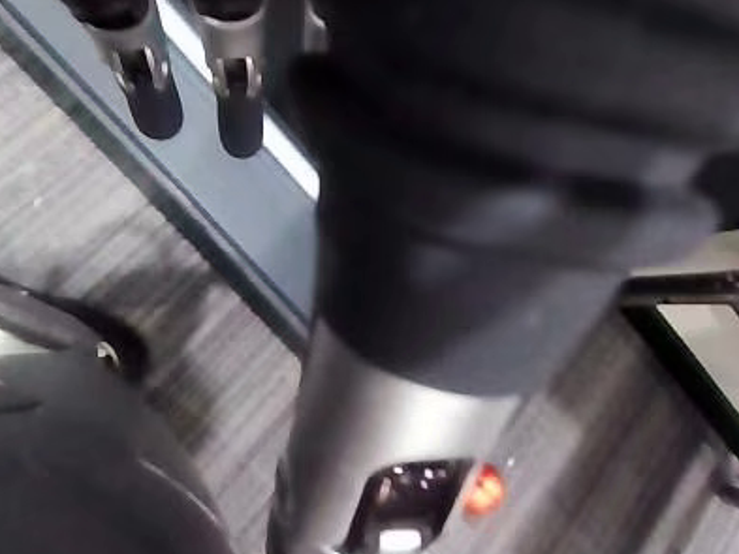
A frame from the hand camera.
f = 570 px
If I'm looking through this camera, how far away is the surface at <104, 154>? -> That's 51.2cm.
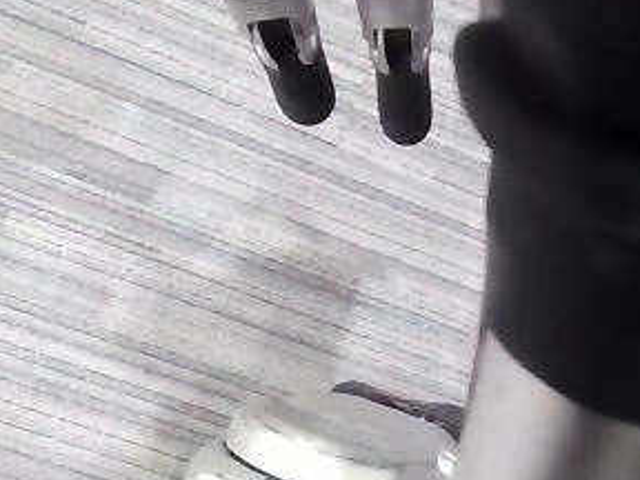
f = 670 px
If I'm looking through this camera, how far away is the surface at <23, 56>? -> That's 60.0cm.
